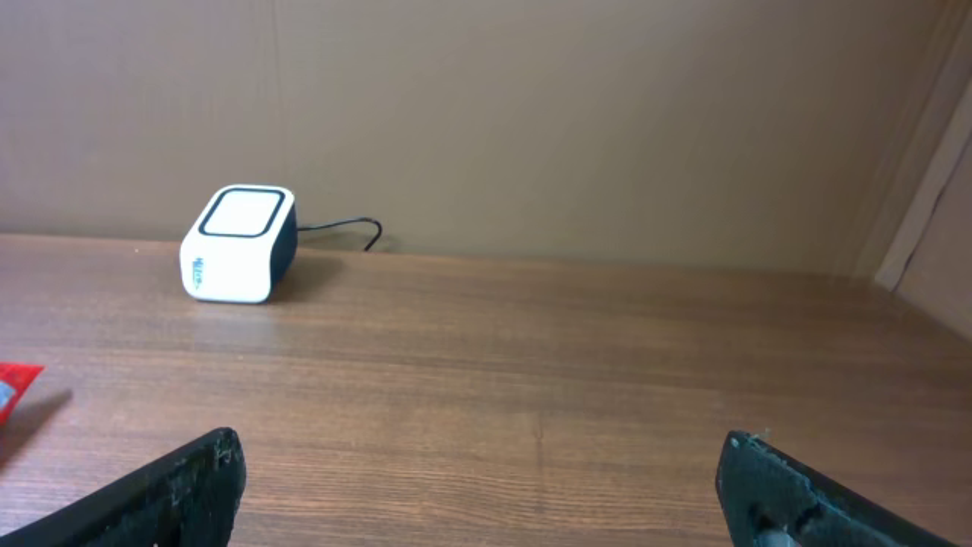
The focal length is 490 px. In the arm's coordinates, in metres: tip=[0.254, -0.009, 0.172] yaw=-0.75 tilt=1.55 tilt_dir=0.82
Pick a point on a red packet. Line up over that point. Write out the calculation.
Red packet: pixel (22, 379)
Where the gripper would land: below the image
Offset right in the image ≈ -0.308 m
Offset up in the image ≈ 0.200 m
Image right, in the arm's axes = (cos(yaw), sin(yaw)) = (cos(-0.75), sin(-0.75)) = (0.732, -0.682)
Image up, in the arm's axes = (-sin(yaw), cos(yaw)) = (0.682, 0.732)
Move = offset right * image right + offset up * image up = -0.308 * (0.732, -0.682) + 0.200 * (0.682, 0.732) = (-0.089, 0.356) m
Goal = tip + move = (0.254, -0.009) + (-0.089, 0.356) = (0.165, 0.347) m
Length of the move = sqrt((-0.089)^2 + 0.356^2) = 0.367 m
Lined up before the move (within 0.02 m)? 0.367 >= 0.02, so no
